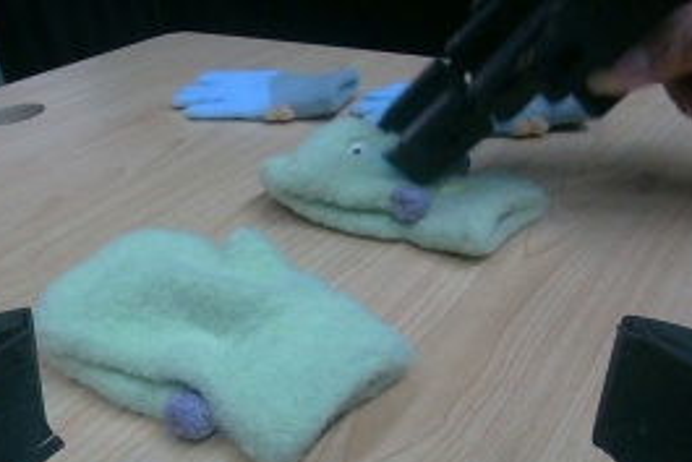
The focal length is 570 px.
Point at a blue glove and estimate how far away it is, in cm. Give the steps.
Position in the image: (231, 95)
Edge pixels: (176, 97), (353, 94)
Size in the image = sqrt((353 - 176)^2 + (97 - 94)^2) = 177 px
Real size ≈ 12.8 cm
Depth = focal length * real size / size in the image = 570 * 12.8 / 177 = 41.2 cm
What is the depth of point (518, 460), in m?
0.15
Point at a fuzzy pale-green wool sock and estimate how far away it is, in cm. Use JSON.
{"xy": [202, 332], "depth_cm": 18.0}
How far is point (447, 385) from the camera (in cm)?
17.5
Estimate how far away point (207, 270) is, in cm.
19.2
